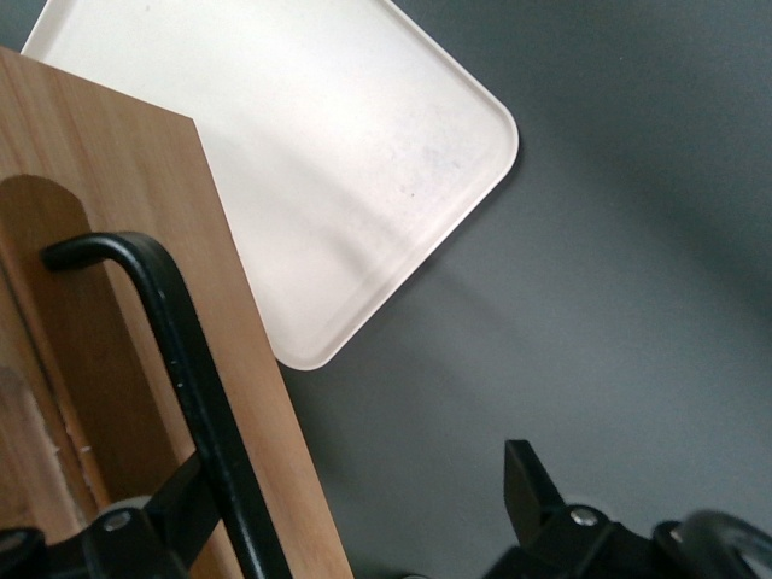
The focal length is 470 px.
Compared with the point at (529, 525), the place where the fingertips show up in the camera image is higher.
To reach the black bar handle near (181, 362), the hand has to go left.
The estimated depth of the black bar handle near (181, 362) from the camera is 0.12 meters.
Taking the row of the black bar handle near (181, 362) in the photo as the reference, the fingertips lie below it.
